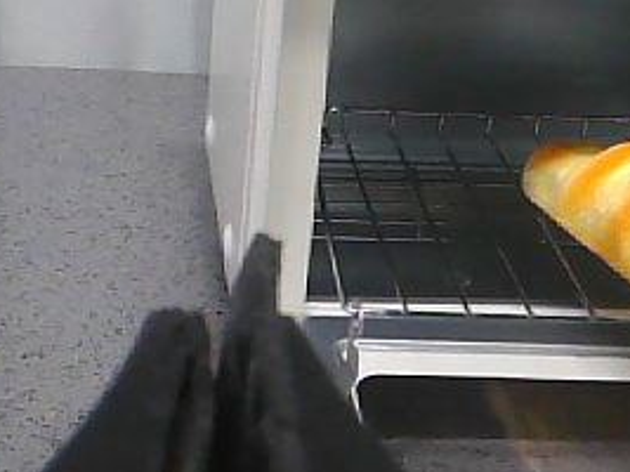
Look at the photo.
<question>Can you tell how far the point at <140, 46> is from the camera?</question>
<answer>83 centimeters.</answer>
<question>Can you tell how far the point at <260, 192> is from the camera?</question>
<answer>44 centimeters.</answer>
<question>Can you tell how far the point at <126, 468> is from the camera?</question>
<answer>9 centimeters.</answer>
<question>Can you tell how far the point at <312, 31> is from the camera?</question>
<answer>41 centimeters.</answer>
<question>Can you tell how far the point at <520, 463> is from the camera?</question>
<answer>47 centimeters.</answer>
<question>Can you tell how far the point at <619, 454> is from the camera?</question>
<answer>48 centimeters.</answer>
